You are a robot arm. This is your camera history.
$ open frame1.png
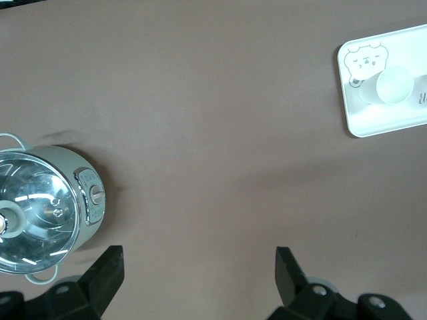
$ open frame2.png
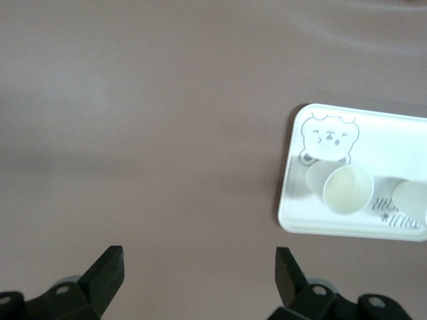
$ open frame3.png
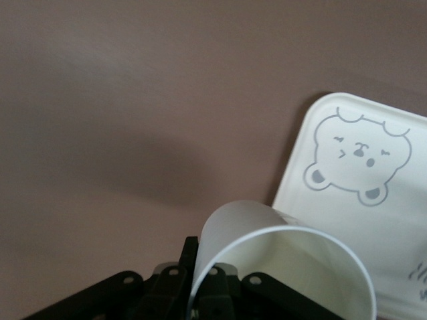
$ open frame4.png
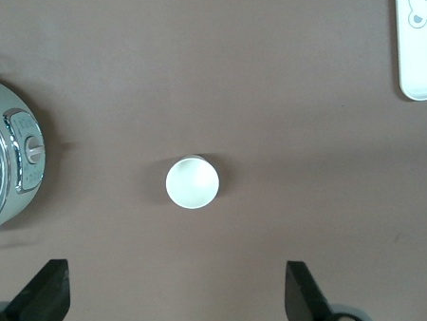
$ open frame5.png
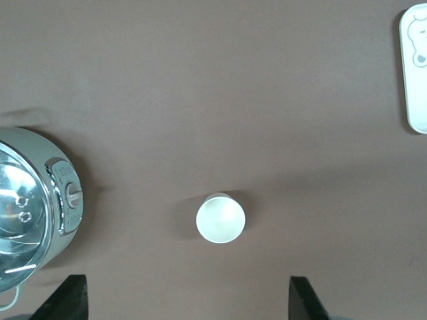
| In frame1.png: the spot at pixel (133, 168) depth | 24 inches |
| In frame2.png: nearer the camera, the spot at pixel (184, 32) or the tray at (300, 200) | the spot at pixel (184, 32) |
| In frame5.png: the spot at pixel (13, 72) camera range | 23 inches |
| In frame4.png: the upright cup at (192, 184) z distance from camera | 21 inches |
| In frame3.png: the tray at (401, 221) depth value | 11 inches |
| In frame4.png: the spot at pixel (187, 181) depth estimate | 21 inches |
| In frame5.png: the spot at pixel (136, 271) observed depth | 25 inches |
